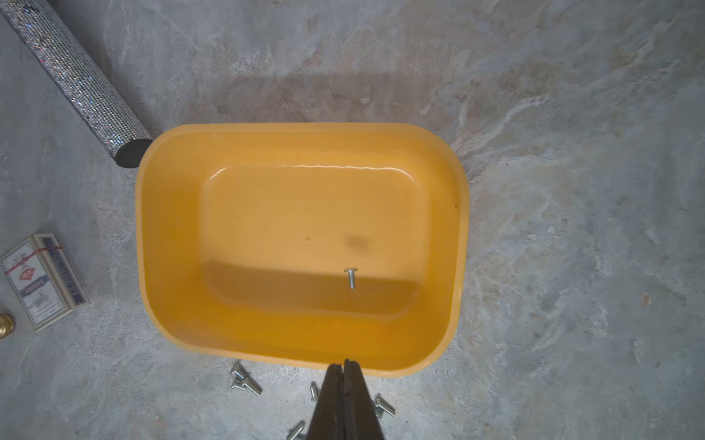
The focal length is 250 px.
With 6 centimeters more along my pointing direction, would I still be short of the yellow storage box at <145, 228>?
Yep
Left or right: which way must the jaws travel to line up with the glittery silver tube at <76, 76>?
Left
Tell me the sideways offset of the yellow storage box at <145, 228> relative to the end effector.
Left by 15.9 centimeters
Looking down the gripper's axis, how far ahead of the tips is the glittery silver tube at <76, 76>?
19.8 centimeters
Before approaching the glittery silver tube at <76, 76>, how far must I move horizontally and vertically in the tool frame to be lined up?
Left by 24.5 centimeters; up by 10.7 centimeters
